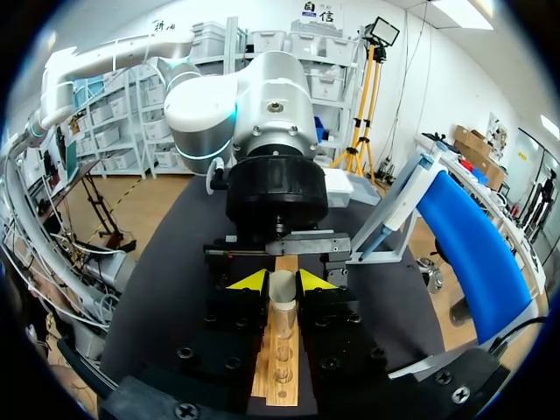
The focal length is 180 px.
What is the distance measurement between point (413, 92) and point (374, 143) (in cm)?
100.3

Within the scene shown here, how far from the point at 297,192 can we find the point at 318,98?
1.68 metres

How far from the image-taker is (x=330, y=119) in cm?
206.1

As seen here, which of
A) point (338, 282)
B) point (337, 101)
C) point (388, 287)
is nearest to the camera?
point (338, 282)

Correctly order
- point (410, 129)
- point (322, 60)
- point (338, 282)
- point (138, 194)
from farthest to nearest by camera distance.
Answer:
point (410, 129) > point (138, 194) > point (322, 60) > point (338, 282)

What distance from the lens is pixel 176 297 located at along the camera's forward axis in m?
0.28

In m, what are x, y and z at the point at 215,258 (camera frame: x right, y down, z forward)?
(-0.062, 0.049, 0.154)

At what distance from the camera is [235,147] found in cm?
18.6

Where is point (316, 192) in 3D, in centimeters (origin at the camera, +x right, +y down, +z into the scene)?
(1.8, -0.7, 10.4)

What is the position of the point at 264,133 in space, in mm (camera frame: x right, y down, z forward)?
(-18, -67, 166)

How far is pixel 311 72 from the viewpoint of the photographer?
127.6 centimetres

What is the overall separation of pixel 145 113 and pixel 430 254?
3.54 metres

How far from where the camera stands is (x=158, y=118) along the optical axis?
1.93 metres

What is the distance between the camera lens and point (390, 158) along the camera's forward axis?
228.9 centimetres

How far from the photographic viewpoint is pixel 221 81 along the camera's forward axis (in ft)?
0.65

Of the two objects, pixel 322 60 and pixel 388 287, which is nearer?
pixel 388 287

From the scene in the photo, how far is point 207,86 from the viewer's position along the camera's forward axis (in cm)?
19.1

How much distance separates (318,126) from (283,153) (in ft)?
5.80

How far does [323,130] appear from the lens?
160.1 centimetres

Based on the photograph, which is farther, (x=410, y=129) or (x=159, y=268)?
(x=410, y=129)

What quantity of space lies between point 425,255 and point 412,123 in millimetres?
1822

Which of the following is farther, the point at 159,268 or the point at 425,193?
the point at 159,268
